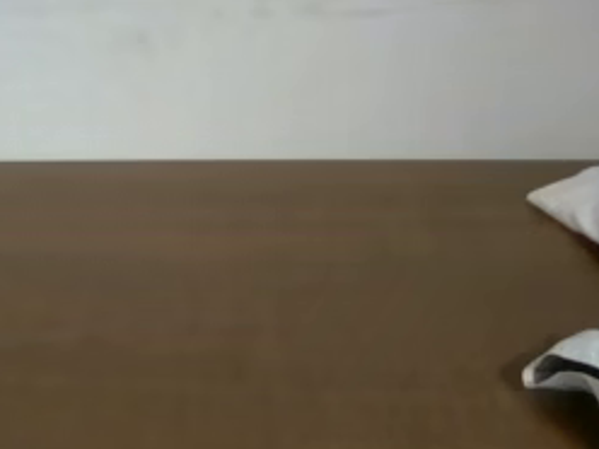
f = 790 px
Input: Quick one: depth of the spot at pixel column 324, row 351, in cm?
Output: 41.5 cm
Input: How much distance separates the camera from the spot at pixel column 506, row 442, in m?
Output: 0.365 m
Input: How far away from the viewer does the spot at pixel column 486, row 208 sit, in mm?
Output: 569 mm
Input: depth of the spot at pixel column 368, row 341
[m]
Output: 0.426 m
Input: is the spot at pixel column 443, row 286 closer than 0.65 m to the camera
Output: yes
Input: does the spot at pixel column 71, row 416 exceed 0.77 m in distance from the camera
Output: no
